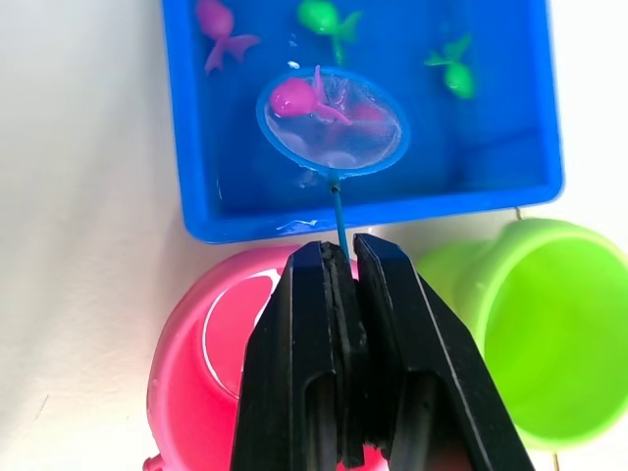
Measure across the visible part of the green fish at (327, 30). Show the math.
Actual size ≈ 3.7 cm
Endpoints: (299, 20), (355, 40)
Apparent size = √((355 − 299)² + (40 − 20)²) = 59 px
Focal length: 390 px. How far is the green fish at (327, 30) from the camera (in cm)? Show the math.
Depth = focal length × actual size ÷ apparent size = 390 × 3.7 ÷ 59 = 24.5 cm
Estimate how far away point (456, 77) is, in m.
0.249
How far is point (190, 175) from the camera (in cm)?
17.4
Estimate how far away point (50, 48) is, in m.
0.209
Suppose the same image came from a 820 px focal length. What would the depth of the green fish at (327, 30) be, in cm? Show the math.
Depth = focal length × actual size ÷ apparent size = 820 × 3.7 ÷ 59 = 51.4 cm
